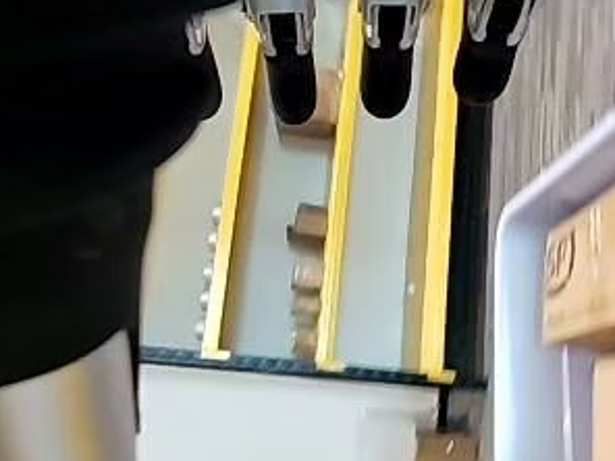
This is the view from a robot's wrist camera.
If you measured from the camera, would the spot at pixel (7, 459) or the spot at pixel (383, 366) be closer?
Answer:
the spot at pixel (7, 459)
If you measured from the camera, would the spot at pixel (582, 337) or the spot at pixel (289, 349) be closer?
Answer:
the spot at pixel (582, 337)
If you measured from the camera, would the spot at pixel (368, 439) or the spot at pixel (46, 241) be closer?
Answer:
the spot at pixel (46, 241)
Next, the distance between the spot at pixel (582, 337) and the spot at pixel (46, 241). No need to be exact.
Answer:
approx. 53 cm
